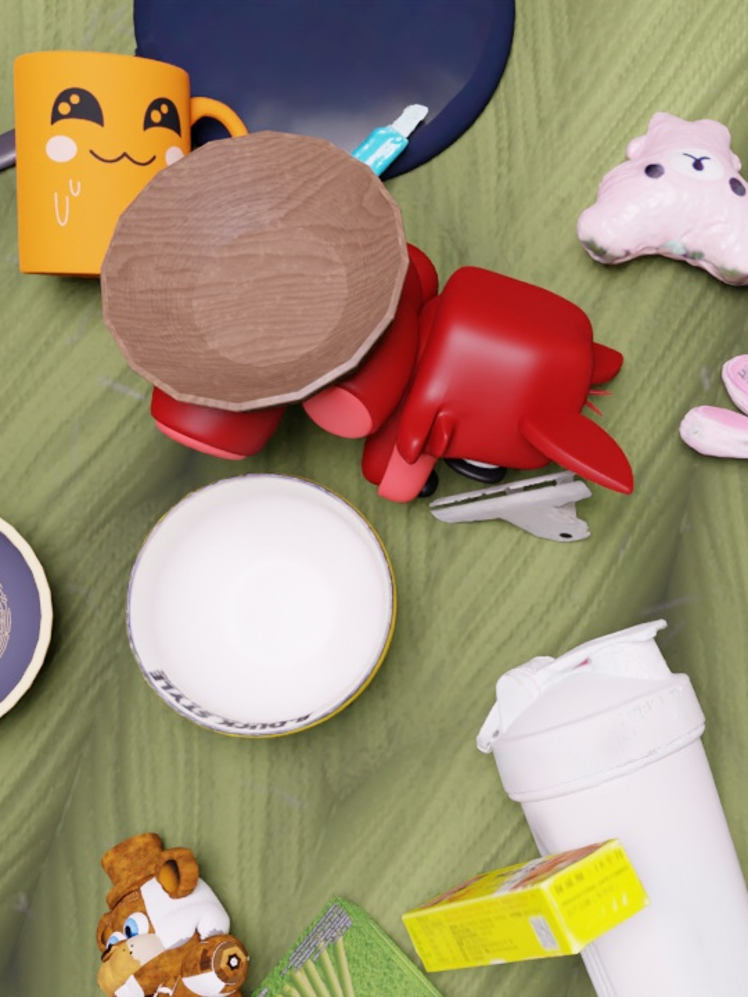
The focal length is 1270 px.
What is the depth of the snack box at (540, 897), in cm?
52.9
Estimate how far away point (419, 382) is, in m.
0.51
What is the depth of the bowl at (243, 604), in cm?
58.5
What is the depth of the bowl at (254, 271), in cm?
48.7
